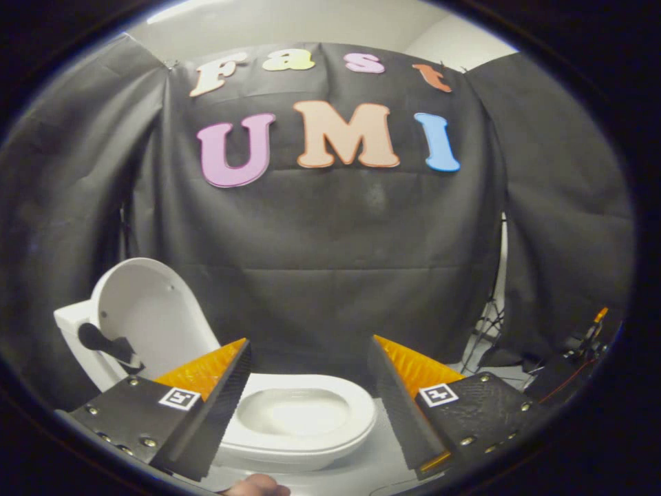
The z-distance from the camera to pixel (278, 379) is 47 centimetres.
The picture puts pixel (350, 232) at a depth of 77 centimetres.
Pixel (339, 222) sits 77 centimetres from the camera.
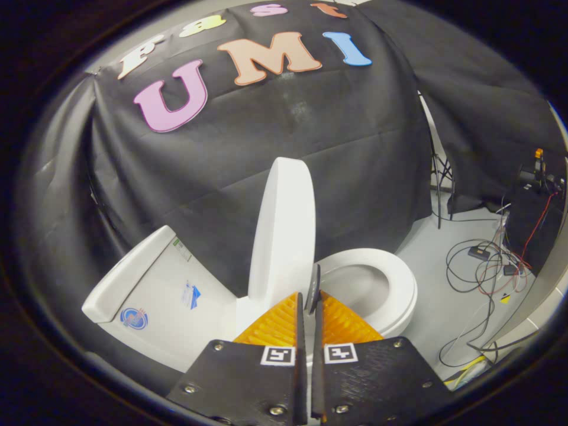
The z-distance from the camera to pixel (341, 206) is 78 centimetres.
The picture puts the open seat located at (391, 284) at a depth of 35 centimetres.
The tank located at (151, 295) sits 24 centimetres from the camera.
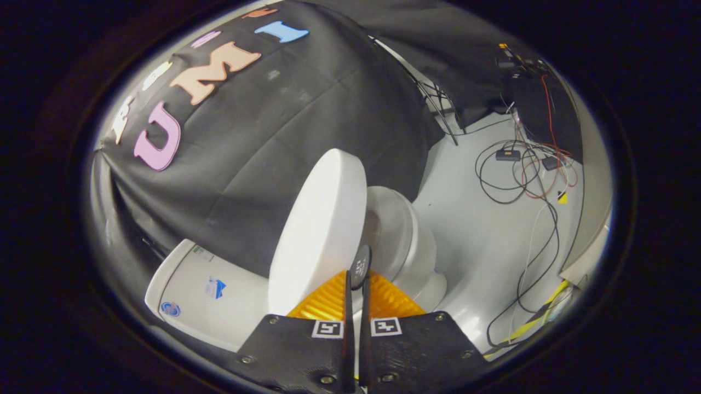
The z-distance from the camera to pixel (452, 149) is 91 centimetres.
The picture puts pixel (458, 155) at a depth of 84 centimetres.
Pixel (458, 181) sits 72 centimetres from the camera.
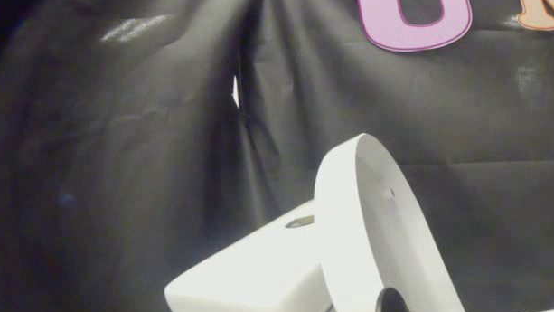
The z-distance from the camera to the tank located at (250, 296) is 15 centimetres.
The picture puts pixel (526, 290) at a depth of 49 centimetres.
Pixel (416, 69) sits 65 centimetres from the camera.
